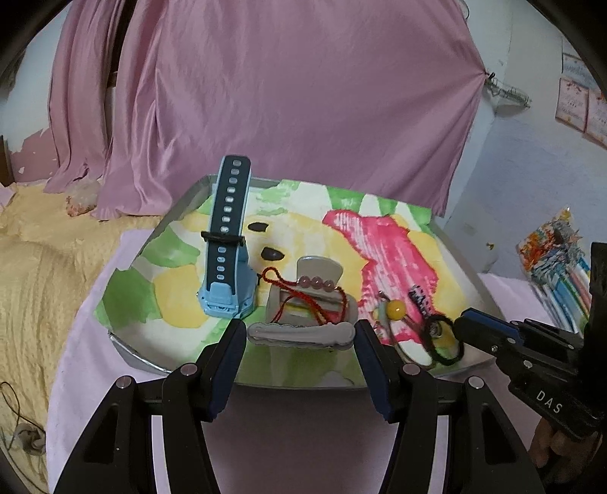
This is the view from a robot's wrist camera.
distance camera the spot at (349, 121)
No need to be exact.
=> 77 cm
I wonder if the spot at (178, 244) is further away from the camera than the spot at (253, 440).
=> yes
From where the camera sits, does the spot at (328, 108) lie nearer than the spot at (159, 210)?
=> no
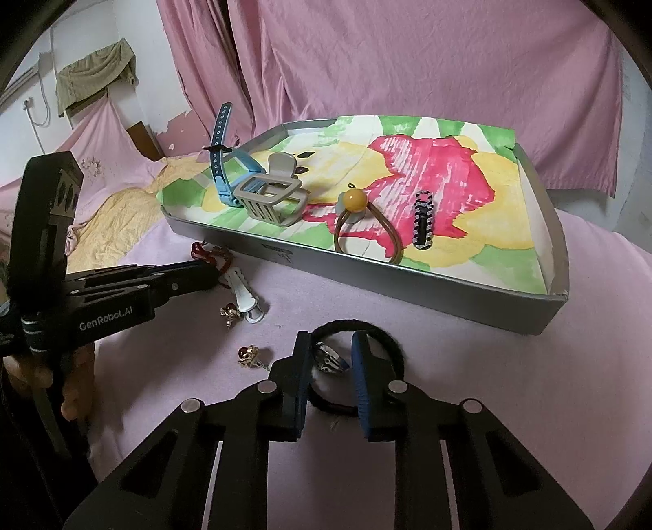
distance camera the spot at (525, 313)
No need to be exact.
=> 9 cm
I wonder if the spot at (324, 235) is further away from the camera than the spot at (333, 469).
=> yes
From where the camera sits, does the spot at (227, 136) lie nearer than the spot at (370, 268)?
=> no
